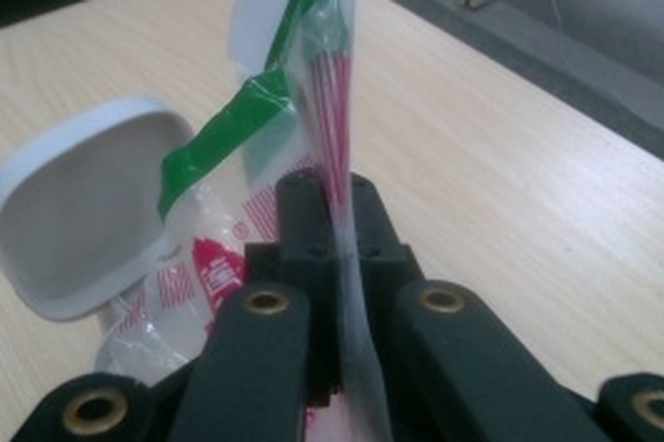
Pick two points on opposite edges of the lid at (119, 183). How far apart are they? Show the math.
Physical span ≈ 7.2 cm
Opposite edges: (2, 269), (190, 132)
Span in pixels = √((190 - 2)² + (269 - 132)²) = 233 px
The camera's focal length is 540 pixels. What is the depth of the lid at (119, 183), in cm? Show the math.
Depth = focal length × physical span / span in pixels = 540 × 7.2 / 233 = 16.7 cm
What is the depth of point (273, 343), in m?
0.064
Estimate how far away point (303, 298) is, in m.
0.073
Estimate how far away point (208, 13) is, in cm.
51.7
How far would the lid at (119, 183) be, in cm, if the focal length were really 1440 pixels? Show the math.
Depth = focal length × physical span / span in pixels = 1440 × 7.2 / 233 = 44.5 cm
